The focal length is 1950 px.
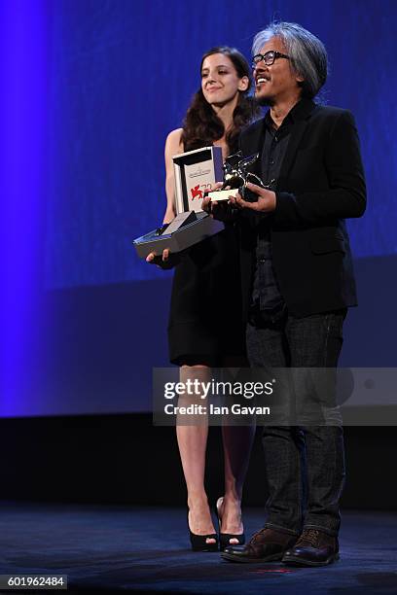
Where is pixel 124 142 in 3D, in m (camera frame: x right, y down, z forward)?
(-0.31, -0.65, 8.13)

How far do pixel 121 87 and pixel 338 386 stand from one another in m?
3.99

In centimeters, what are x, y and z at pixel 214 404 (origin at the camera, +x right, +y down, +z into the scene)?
(6, 40, 718)

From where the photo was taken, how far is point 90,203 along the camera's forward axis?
8.33 meters

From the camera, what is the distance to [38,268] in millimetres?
8680

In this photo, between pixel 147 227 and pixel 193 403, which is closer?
pixel 193 403

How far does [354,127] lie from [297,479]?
2.61 ft

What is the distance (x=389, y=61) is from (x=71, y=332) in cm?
228

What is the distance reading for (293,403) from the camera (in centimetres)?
434

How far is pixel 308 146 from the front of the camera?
4301 millimetres

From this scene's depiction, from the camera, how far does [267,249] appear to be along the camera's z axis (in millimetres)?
4395

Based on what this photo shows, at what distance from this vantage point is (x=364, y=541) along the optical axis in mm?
5207

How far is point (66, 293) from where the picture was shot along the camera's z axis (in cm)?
845

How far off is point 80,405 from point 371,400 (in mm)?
1918

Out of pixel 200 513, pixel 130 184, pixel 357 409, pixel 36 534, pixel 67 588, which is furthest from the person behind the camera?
pixel 130 184

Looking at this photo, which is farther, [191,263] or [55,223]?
[55,223]

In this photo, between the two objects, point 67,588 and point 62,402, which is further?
point 62,402

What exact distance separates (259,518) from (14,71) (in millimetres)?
3317

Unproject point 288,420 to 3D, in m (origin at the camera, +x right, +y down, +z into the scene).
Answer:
(0.20, 0.27, 4.31)

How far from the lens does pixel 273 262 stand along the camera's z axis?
4.29 meters

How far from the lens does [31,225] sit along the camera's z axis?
8.79 m

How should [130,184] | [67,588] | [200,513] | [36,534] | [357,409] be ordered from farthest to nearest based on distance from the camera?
[130,184], [357,409], [36,534], [200,513], [67,588]

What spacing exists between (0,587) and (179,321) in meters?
1.42
